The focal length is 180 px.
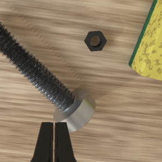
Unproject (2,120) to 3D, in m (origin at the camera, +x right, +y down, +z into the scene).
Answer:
(-0.081, 0.042, 0.185)

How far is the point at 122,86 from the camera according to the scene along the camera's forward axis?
186mm

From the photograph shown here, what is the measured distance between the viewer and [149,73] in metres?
0.154

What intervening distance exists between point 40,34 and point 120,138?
14.0 cm

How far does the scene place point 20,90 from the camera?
0.573 ft

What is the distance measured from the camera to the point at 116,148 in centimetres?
21.4

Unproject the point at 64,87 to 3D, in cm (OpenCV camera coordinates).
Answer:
(-1.4, 0.6, 15.7)

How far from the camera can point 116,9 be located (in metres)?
0.158

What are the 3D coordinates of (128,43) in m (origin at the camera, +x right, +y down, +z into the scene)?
(0.042, -0.034, 0.170)

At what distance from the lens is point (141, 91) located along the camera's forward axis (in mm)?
190

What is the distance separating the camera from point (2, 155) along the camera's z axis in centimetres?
20.2

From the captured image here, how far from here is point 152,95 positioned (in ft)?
0.634

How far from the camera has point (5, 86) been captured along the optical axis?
17.2 centimetres
